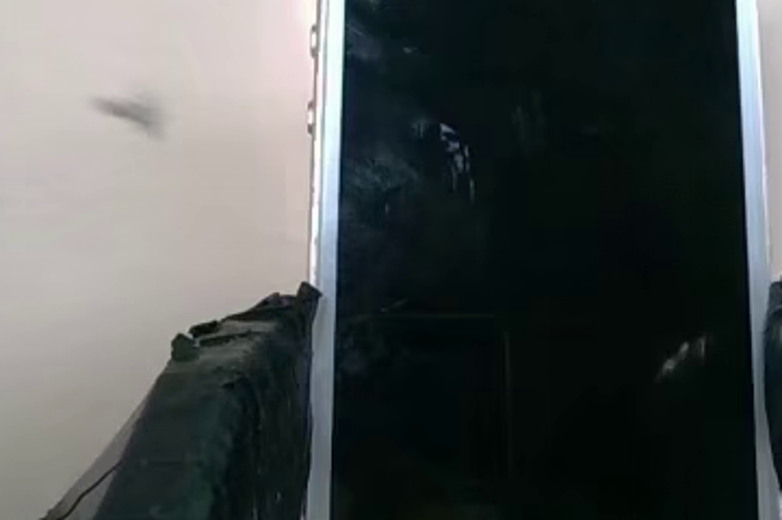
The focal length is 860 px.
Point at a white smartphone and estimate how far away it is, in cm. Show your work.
Position in the image: (536, 284)
Edges: (319, 300), (767, 300)
Apparent span = 767 - 319 = 448 px
Actual span ≈ 5.1 cm
Distance from the camera = focal length * actual span / apparent span = 860 * 5.1 / 448 = 9.8 cm
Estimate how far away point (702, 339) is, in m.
0.097
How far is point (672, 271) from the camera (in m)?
0.098
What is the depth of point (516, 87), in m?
0.101
